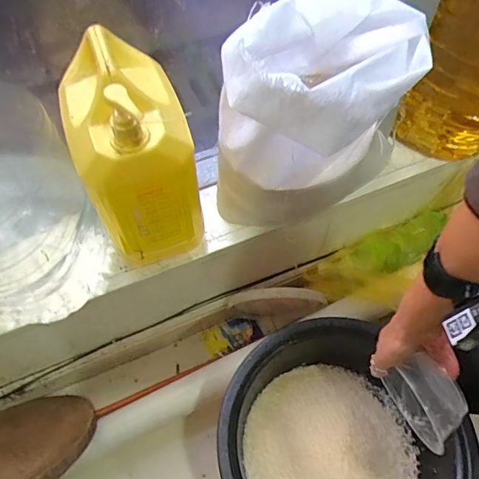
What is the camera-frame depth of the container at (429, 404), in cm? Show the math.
Edge pixels: (388, 370), (443, 453)
Physical size parallel to the image plane ≈ 13.6 cm
Size in pixels = √((443 - 388)² + (453 - 370)²) = 100 px
Focal length ≈ 430 px
Depth = focal length × physical size / size in pixels = 430 × 13.6 / 100 = 58.5 cm
